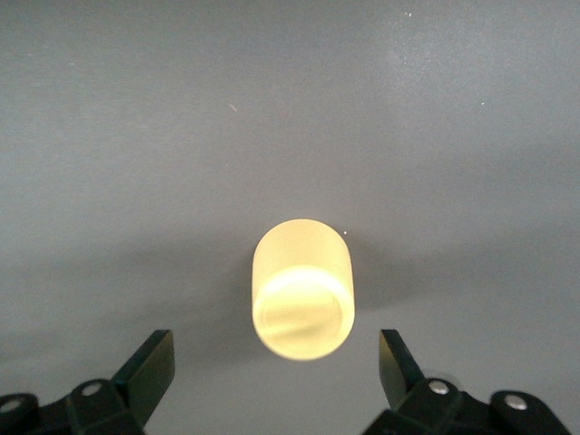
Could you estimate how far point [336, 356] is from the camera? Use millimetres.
Its depth is about 294 millimetres.
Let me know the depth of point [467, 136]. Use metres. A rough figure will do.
Close to 0.26 metres.
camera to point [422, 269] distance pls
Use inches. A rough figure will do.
11 inches.
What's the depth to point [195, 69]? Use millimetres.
Around 245 millimetres.
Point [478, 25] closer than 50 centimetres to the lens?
Yes.
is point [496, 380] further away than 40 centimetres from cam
No.
